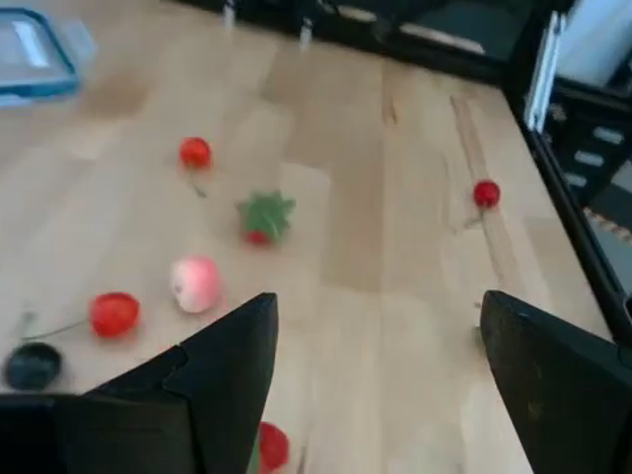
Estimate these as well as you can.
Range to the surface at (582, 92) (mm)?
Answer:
The depth is 634 mm.
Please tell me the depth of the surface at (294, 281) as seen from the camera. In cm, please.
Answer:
It's 29.4 cm away.
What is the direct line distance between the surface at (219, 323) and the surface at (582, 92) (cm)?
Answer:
Roughly 73.3 cm.
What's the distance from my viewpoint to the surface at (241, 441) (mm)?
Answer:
It's roughly 89 mm from the lens.
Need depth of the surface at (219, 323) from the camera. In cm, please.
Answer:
8.8 cm or so.
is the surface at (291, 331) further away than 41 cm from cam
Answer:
nope
